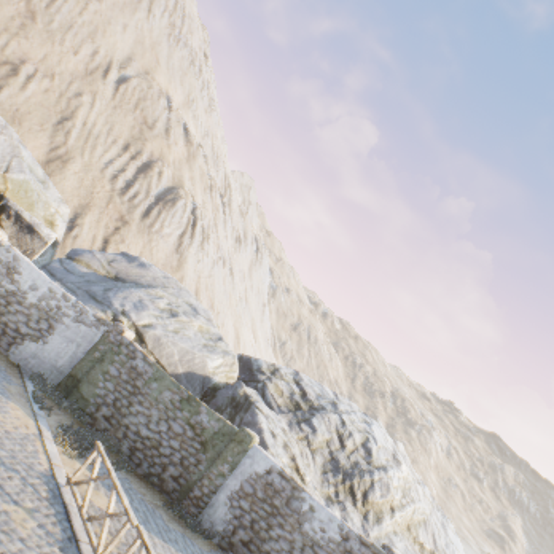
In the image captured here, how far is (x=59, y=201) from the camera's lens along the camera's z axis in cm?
2731

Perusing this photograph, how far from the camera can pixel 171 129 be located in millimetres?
60786

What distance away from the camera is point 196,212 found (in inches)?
2176

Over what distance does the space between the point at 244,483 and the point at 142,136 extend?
150 feet

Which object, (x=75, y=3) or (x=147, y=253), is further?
(x=75, y=3)

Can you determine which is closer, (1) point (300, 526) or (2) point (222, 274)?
(1) point (300, 526)

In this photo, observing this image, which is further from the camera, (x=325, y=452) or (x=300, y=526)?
(x=325, y=452)

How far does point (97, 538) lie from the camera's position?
1234 centimetres

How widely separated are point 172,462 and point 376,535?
973 centimetres

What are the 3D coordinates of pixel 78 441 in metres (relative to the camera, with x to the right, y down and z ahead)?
(-5.64, 4.84, 16.10)

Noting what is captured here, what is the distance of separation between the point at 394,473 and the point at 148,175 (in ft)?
121

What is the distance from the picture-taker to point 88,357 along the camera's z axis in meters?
19.7

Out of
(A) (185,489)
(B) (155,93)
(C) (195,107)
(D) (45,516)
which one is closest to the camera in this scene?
(D) (45,516)

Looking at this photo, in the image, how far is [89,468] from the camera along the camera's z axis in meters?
15.7

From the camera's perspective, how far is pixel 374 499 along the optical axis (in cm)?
2324

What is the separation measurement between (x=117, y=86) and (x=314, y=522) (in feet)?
170

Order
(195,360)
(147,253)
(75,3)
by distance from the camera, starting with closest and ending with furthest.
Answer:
1. (195,360)
2. (147,253)
3. (75,3)

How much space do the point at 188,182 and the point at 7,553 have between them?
51155 millimetres

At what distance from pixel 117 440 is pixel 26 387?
3.35 m

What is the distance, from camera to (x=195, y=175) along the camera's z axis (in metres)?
61.2

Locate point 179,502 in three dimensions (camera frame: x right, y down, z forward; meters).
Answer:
(-3.03, 7.32, 17.30)

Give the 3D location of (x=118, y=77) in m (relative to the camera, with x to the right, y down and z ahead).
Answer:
(-16.40, -21.45, 57.99)

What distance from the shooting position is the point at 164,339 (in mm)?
21910
